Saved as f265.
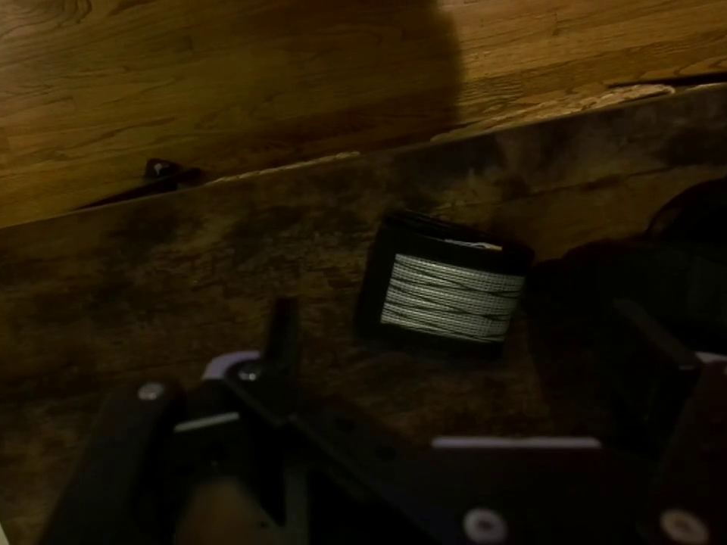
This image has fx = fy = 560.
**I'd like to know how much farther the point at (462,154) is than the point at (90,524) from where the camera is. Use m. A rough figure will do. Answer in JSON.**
{"estimate_m": 0.33}

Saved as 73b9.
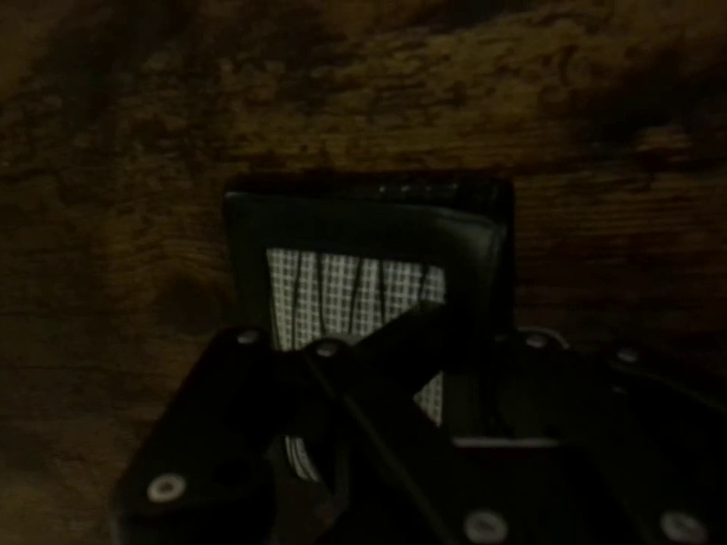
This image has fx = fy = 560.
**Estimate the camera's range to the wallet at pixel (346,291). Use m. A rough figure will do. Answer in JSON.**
{"estimate_m": 0.17}

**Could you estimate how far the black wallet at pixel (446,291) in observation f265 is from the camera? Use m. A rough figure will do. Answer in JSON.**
{"estimate_m": 0.41}

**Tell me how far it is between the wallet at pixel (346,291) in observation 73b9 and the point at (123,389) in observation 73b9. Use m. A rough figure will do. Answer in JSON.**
{"estimate_m": 0.13}

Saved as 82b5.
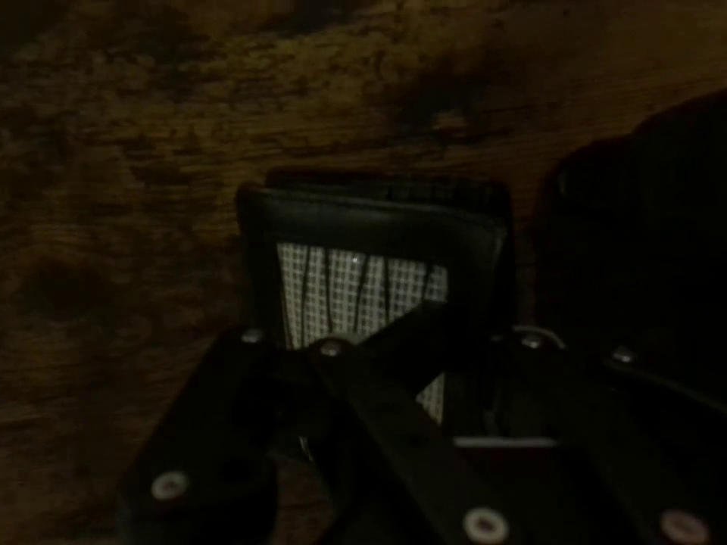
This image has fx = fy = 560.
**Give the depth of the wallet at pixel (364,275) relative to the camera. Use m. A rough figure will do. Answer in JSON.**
{"estimate_m": 0.16}

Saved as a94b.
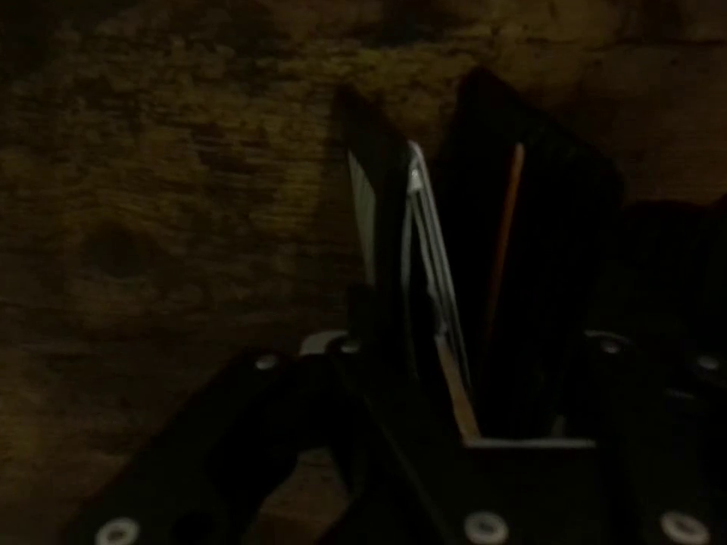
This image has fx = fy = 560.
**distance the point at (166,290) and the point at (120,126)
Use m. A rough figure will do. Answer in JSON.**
{"estimate_m": 0.07}

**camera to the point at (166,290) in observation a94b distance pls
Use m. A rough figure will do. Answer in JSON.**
{"estimate_m": 0.23}

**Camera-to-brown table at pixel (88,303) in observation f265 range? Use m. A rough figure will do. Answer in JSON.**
{"estimate_m": 0.42}

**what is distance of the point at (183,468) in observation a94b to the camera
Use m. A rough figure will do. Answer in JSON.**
{"estimate_m": 0.09}

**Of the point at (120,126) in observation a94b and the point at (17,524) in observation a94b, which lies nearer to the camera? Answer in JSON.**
{"estimate": "point at (120,126) in observation a94b"}

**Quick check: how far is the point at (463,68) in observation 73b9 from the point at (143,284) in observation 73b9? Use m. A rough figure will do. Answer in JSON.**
{"estimate_m": 0.14}

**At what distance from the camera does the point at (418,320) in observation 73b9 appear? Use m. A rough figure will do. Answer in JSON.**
{"estimate_m": 0.15}

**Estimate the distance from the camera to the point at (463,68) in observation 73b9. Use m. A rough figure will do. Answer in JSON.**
{"estimate_m": 0.15}

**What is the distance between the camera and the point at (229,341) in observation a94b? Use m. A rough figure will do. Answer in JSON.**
{"estimate_m": 0.24}

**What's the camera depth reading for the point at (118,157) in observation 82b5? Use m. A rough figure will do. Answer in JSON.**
{"estimate_m": 0.20}

